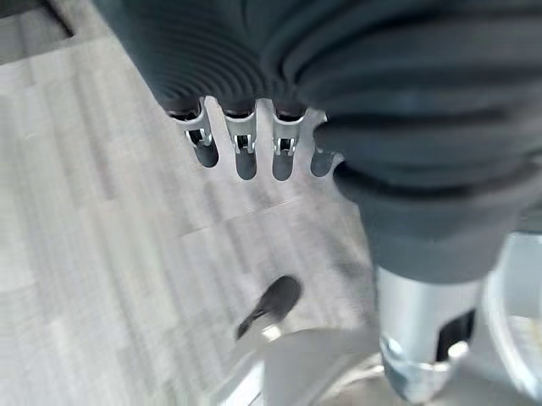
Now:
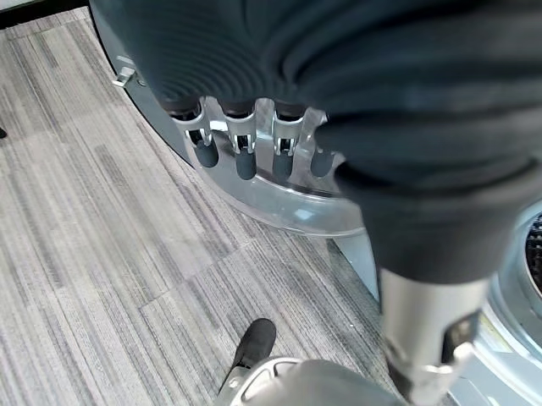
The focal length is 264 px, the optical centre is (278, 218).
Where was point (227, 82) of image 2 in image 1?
on the gripper
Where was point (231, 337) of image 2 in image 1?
[258, 285]
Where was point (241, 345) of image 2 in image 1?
[265, 295]
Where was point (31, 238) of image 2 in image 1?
[89, 146]
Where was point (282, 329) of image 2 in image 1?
[308, 289]
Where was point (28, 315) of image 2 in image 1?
[78, 217]
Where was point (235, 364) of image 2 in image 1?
[256, 310]
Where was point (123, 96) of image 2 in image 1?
hidden
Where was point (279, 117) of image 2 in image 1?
on the gripper
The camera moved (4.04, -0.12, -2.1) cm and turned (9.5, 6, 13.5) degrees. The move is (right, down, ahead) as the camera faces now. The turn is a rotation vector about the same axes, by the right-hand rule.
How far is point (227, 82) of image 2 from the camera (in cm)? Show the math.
Same point in image 1: it moves with the camera, so can't triangulate
Depth ≈ 6.8 cm
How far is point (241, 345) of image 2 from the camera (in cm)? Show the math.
Same point in image 1: (265, 295)
Lens distortion: small
Corrected for the turn = (265, 295) rotated by (-9.5, -6, -13.5) degrees = (261, 350)
Parallax in x = 261 - 241 = 20 px
Pixels from centre = 261 - 278 = -17 px
Depth = (focal length * move right - pixels from centre * move ahead) / parallax = (264 * 4.04 - (-17) * (-2.1)) / 20 = (1066.56 - 35.7) / 20 = 1030.86 / 20 = 51.5 cm
